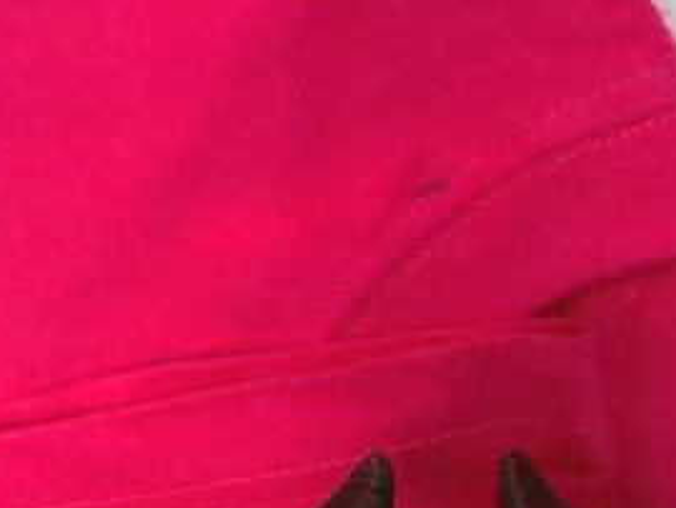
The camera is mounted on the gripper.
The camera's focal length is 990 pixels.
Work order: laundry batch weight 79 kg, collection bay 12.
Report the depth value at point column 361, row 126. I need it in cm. 15.1 cm.
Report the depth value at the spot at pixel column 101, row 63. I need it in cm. 15.8 cm.
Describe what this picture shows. A close-up of a bright pinkish-red fabric item with folds, stitched seams and a small dark mark, with two dark gripper tips at the bottom edge.
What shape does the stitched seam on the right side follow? A curved arc
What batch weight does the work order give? The work order gives a batch weight of 79 kg.
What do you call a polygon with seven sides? A heptagon
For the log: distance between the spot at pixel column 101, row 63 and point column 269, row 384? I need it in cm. 5.6 cm.
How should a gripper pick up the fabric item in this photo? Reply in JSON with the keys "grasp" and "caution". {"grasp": "pinch a folded edge and lift slowly", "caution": "avoid pulling hard on the stitching"}
